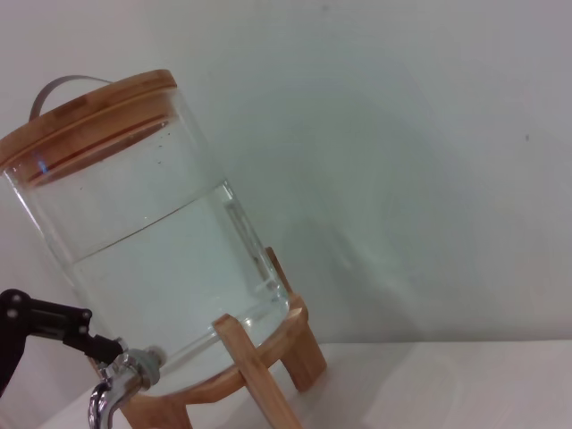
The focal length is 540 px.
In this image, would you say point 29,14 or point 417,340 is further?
point 29,14

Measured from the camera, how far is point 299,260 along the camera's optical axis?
589 millimetres

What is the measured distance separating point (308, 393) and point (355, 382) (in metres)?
0.052

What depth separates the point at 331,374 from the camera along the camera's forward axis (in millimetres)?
556

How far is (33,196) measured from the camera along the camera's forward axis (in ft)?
1.297

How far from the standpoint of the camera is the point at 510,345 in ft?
1.502

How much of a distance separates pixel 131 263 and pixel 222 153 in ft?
0.710

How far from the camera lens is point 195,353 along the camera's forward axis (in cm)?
41.3

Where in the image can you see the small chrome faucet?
[121, 386]

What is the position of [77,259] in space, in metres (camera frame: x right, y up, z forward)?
(-0.157, -0.031, 0.399)

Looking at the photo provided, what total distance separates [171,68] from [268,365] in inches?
13.14

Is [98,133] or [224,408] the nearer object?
[98,133]

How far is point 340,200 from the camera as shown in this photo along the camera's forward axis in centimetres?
51.2

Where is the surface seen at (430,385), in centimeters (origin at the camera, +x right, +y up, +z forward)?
(11.6, -14.2, 45.8)

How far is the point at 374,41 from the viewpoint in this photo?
41.7 cm

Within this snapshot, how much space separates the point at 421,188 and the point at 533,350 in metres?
0.157

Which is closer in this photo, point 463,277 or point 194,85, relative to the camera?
point 463,277

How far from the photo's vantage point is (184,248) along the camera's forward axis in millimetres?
397
